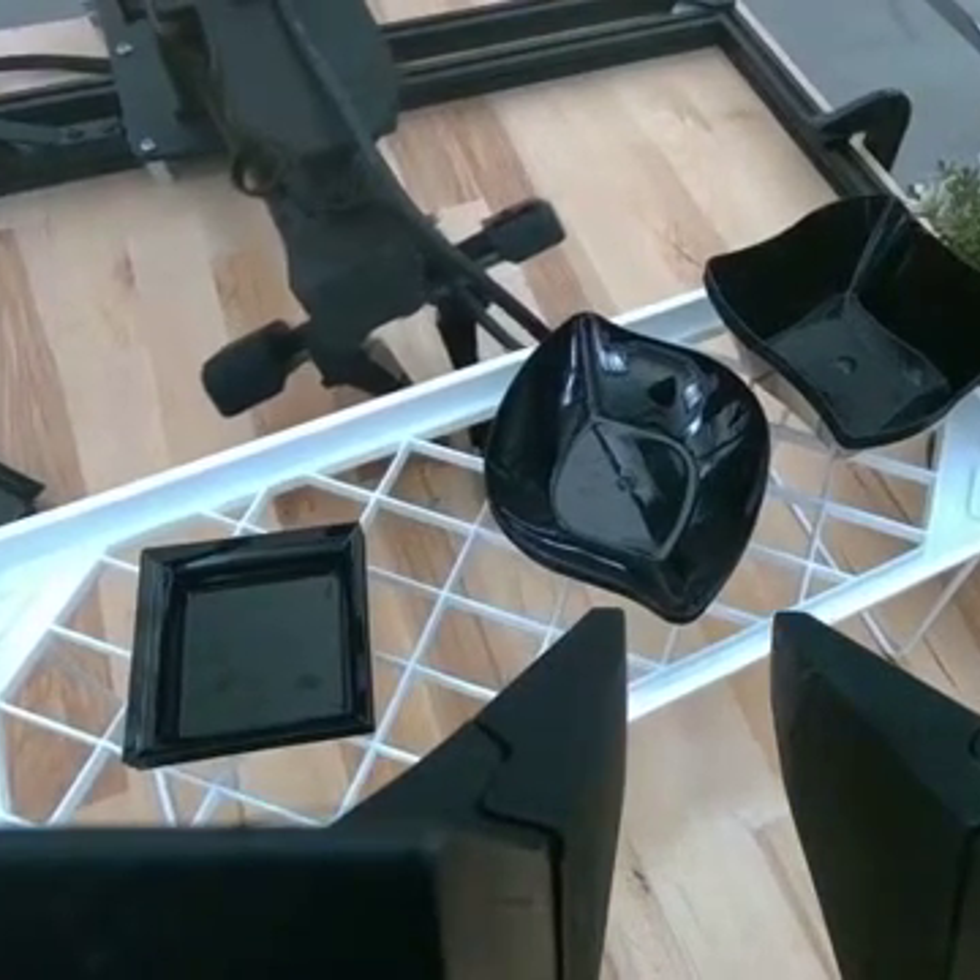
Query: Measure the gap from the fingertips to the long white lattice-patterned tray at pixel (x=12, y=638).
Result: I'd put it at 9.6 in.
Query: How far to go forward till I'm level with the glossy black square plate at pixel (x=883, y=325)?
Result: Roughly 8.5 in.
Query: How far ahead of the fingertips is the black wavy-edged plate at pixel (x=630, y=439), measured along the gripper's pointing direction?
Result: 6.2 in more.
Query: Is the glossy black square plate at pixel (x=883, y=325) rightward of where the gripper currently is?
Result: yes
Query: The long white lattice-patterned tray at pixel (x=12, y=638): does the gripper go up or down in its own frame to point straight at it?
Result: It's down.
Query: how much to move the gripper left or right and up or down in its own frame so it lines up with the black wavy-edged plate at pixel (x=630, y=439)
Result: The gripper should go 0.4 in left and 0.9 in down.
